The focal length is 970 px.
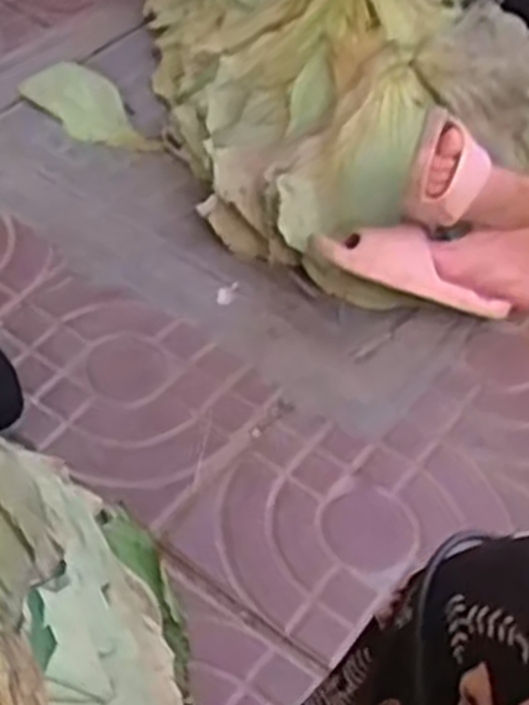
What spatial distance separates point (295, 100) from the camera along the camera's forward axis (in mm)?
1318

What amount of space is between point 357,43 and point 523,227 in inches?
13.19

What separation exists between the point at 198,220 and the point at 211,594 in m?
0.526

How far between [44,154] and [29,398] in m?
0.451

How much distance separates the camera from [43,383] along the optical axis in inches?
41.57

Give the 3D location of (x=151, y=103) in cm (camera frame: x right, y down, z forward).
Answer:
(-16.9, -36.8, 145.5)

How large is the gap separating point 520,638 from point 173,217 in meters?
0.984

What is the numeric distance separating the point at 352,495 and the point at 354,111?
510 mm

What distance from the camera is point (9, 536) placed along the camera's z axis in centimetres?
66.3

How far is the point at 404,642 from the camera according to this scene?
414 millimetres

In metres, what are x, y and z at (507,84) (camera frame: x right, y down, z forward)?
(0.318, -0.353, 1.351)

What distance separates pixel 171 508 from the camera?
974mm

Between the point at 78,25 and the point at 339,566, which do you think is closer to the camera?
the point at 339,566

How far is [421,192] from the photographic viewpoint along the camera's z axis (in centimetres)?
106.0

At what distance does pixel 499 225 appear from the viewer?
120.5 centimetres

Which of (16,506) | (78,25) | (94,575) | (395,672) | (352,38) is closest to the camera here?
(395,672)

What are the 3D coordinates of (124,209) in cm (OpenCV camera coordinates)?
(-18.7, -19.0, 130.0)

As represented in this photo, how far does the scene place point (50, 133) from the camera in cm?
136.6

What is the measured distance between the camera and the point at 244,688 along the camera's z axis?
2.848 ft

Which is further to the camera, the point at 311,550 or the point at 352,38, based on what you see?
the point at 352,38

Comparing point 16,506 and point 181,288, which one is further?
point 181,288

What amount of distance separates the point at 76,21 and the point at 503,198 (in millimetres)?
822

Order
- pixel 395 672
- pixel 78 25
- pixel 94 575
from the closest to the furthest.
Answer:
pixel 395 672
pixel 94 575
pixel 78 25
